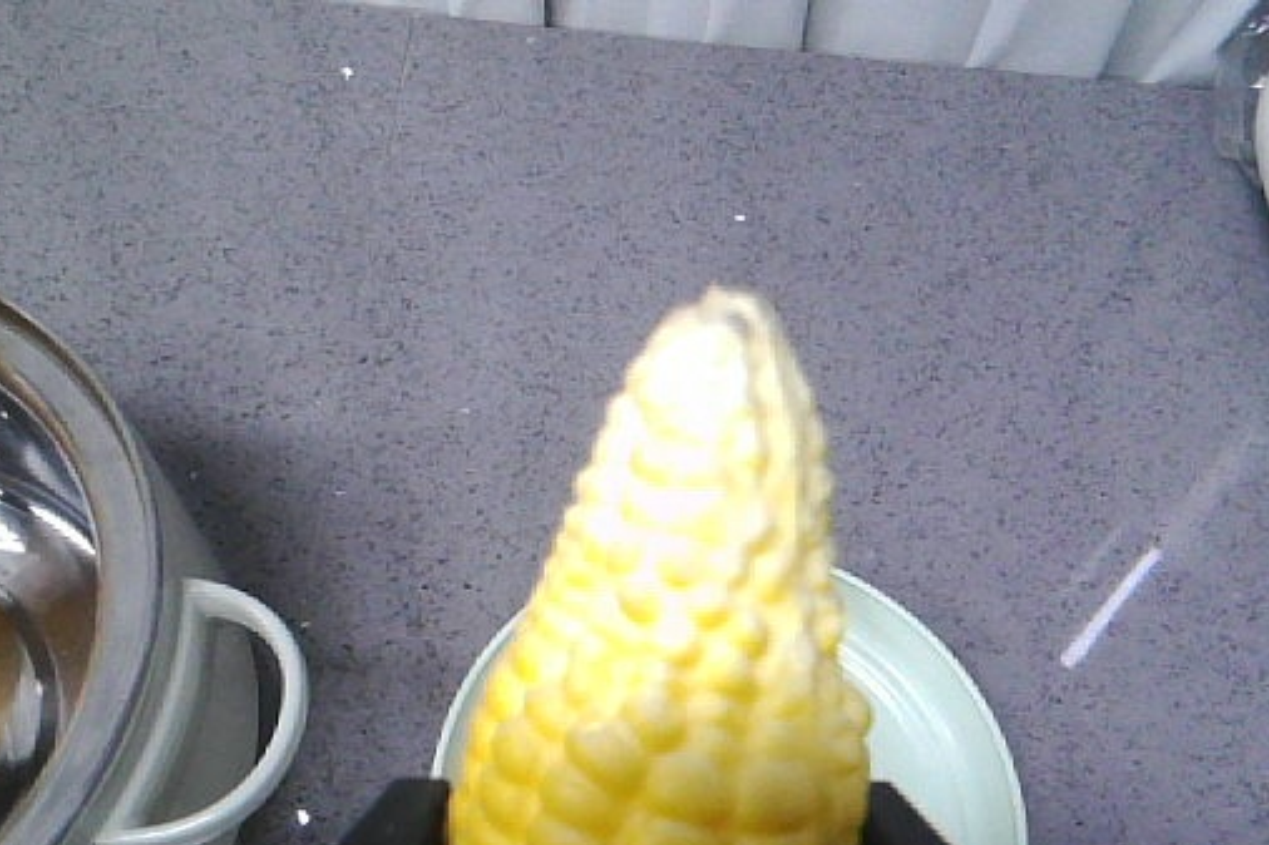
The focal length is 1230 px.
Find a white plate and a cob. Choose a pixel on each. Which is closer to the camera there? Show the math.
White plate: pixel (939, 750), depth ≈ 41.3 cm
Cob: pixel (655, 816), depth ≈ 9.4 cm
Compare the depths: 9.4 < 41.3
Closer: cob
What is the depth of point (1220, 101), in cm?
57.6
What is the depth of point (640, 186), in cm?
54.2
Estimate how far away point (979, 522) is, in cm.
46.6
